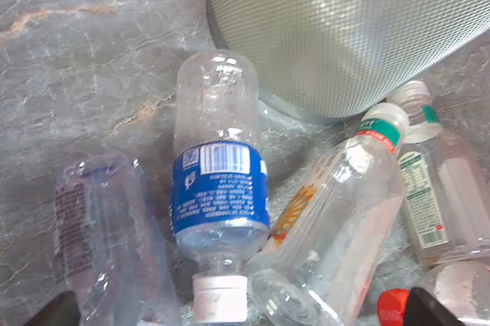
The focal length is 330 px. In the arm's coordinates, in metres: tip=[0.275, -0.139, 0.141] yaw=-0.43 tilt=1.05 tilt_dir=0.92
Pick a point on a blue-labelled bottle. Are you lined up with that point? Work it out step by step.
Blue-labelled bottle: pixel (220, 172)
Where the gripper would land if lowered straight down: (170, 323)
Gap right in the picture ≈ 0.017 m
Gap up in the picture ≈ 0.071 m
Picture right, in the arm's axes = (cos(yaw), sin(yaw)) = (cos(-0.43), sin(-0.43)) = (0.909, -0.417)
Picture up, in the arm's axes = (-sin(yaw), cos(yaw)) = (0.417, 0.909)
Move = gap right · picture right + gap up · picture up = 0.017 · (0.909, -0.417) + 0.071 · (0.417, 0.909) = (0.045, 0.057) m
New position = tip + move = (0.275, -0.139) + (0.045, 0.057) = (0.320, -0.082) m
Distance to move = √(0.045² + 0.057²) = 0.073 m
Lined up (within 0.02 m)? 0.073 ≥ 0.02, so no
